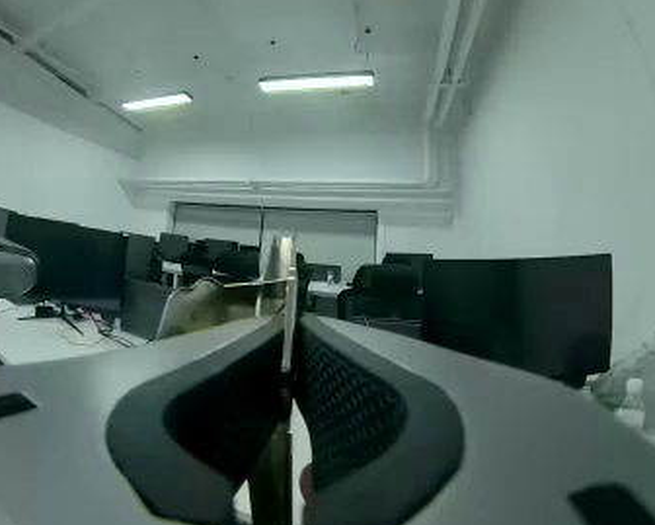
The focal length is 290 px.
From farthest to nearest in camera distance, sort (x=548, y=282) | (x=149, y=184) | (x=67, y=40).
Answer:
(x=149, y=184) → (x=67, y=40) → (x=548, y=282)

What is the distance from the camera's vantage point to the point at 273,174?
13.173 feet

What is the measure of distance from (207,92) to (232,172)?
4.230 ft

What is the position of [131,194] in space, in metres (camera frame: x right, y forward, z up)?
(-3.656, 4.698, 1.089)

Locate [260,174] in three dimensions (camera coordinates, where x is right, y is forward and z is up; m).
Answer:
(-0.987, 4.066, 1.254)

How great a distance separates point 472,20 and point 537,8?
49.6cm

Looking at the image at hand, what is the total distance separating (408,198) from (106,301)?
11.820 ft

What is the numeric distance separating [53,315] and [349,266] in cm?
360.9

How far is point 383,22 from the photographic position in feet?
7.347

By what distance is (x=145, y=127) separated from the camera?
15.132 feet

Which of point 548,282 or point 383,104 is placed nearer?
point 548,282

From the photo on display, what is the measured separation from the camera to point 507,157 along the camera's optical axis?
6.613 ft

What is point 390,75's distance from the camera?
3050 millimetres

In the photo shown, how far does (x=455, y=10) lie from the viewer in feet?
4.680

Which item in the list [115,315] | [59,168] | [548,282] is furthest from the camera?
[59,168]

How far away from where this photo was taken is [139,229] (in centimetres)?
484.3

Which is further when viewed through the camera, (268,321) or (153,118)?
(153,118)

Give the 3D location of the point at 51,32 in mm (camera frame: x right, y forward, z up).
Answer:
(-3596, 2020, 2658)

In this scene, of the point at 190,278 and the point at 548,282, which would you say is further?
the point at 190,278

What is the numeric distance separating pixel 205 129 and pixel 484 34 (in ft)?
13.953

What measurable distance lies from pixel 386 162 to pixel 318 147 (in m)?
0.987

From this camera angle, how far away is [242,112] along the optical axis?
4095mm

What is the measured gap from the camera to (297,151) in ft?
12.896
